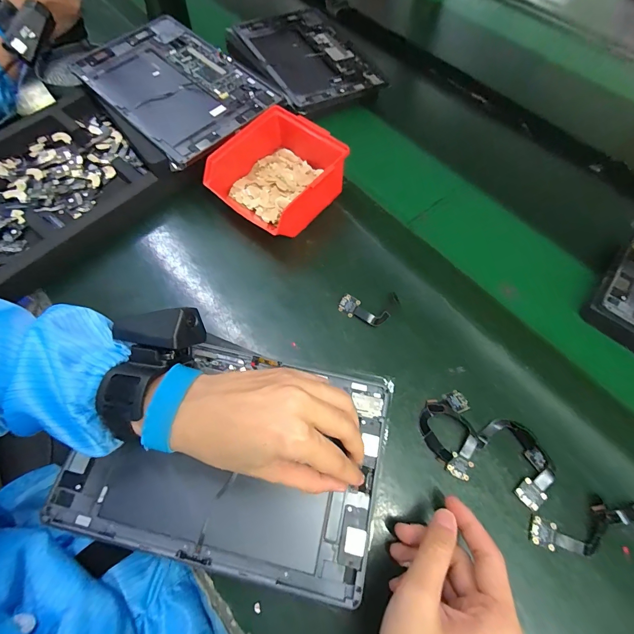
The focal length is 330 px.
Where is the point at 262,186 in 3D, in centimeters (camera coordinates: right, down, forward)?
(-6.8, -16.3, 41.3)

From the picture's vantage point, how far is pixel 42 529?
286 millimetres

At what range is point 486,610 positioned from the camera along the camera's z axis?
20.6 centimetres

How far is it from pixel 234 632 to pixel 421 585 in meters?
0.15

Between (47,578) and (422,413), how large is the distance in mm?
347

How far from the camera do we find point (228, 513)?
285 millimetres

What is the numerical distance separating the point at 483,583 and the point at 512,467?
0.372ft

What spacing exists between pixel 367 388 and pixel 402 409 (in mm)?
47

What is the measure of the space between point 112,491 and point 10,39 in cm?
55.8

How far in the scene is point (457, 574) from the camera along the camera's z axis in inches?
9.51

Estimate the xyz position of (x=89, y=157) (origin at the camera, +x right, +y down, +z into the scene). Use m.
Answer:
(-0.302, -0.211, 0.438)

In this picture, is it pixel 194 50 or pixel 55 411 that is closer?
pixel 55 411

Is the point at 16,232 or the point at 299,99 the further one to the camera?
the point at 299,99

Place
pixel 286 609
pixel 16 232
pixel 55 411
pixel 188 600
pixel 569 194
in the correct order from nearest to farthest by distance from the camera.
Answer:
1. pixel 55 411
2. pixel 286 609
3. pixel 188 600
4. pixel 16 232
5. pixel 569 194

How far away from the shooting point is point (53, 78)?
20.89 inches

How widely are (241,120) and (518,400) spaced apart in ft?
1.46

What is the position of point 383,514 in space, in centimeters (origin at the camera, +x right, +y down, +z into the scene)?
(5.8, 17.1, 28.6)

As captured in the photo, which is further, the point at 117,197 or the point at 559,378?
the point at 117,197

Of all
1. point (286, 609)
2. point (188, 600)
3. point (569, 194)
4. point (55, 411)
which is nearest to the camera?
point (55, 411)

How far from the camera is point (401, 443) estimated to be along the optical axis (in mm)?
311

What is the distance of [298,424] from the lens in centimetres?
20.8

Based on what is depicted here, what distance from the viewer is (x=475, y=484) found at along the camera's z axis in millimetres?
296

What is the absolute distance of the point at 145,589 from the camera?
12.08 inches
